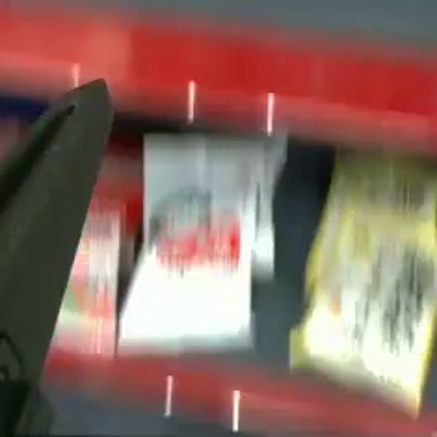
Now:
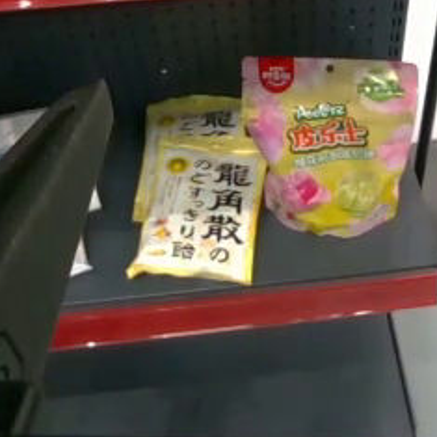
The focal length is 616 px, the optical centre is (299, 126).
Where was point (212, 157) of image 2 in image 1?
[398, 237]
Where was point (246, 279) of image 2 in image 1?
[414, 392]
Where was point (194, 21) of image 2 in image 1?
hidden
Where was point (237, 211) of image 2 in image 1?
[416, 309]
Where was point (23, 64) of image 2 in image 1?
hidden
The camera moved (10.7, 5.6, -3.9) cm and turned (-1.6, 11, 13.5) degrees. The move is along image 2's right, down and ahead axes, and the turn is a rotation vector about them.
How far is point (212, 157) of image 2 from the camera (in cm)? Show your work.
In image 1: (398, 237)
Lens distortion: small
With the camera's turn undone = (398, 237) rotated by (1.6, -11, -13.5) degrees = (300, 206)
Disparity in x = 300 - 212 = 88 px
Pixels from centre = 300 - 299 = 1 px
Depth = (focal length · move right - pixels from centre · move ahead) / disparity = (616 · 10.7 - 1 · (-3.9)) / 88 = (6591.2 - (-3.9)) / 88 = 6595.1 / 88 = 74.9 cm
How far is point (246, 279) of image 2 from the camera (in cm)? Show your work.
In image 1: (414, 392)
Lens distortion: small
With the camera's turn undone = (414, 392) rotated by (1.6, -11, -13.5) degrees = (349, 346)
Disparity in x = 349 - 246 = 103 px
Pixels from centre = 349 - 299 = 50 px
Depth = (focal length · move right - pixels from centre · move ahead) / disparity = (616 · 10.7 - 50 · (-3.9)) / 103 = (6591.2 - (-195)) / 103 = 6786.2 / 103 = 65.9 cm
